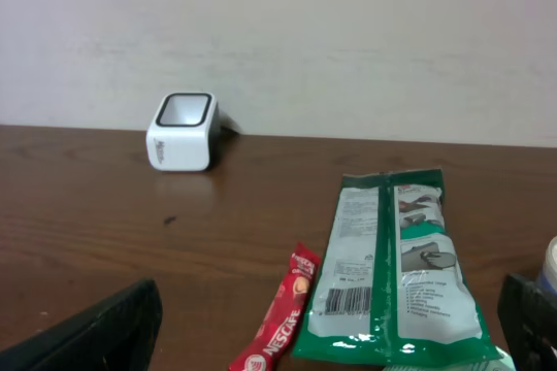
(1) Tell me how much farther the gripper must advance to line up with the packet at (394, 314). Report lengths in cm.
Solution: Approx. 11.5 centimeters.
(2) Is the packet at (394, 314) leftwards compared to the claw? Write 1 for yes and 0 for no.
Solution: 0
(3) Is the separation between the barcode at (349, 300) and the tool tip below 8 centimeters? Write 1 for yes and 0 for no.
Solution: 0
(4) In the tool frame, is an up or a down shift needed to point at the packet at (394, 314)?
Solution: Down.
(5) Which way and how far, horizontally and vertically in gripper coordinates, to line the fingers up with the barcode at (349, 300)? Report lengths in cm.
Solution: 2.0 centimeters right, then 12.7 centimeters down.
